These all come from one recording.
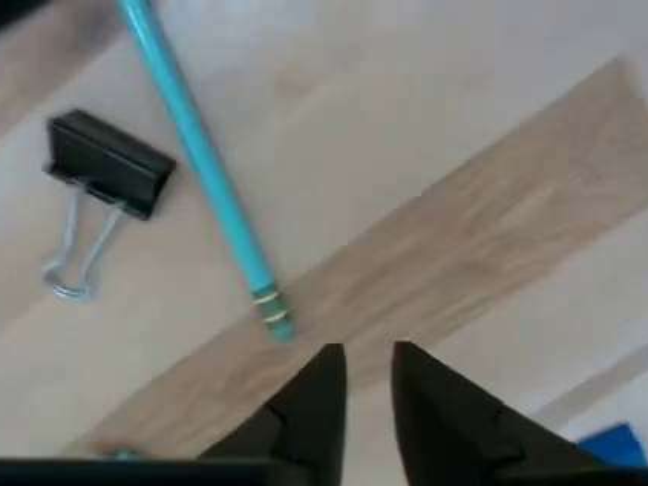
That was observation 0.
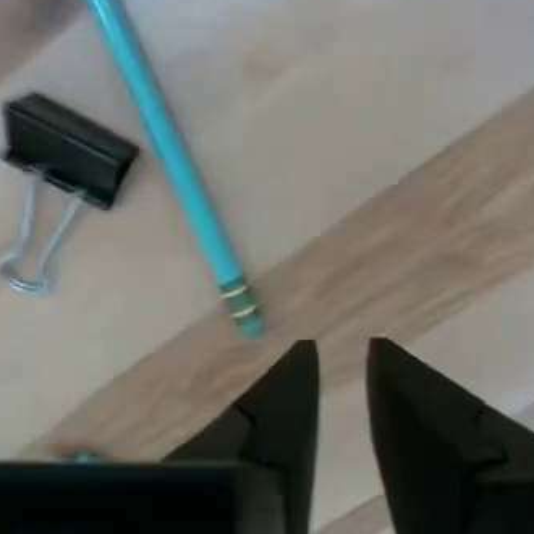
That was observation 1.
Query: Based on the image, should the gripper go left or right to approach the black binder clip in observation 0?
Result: left
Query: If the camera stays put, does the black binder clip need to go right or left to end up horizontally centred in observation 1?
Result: right
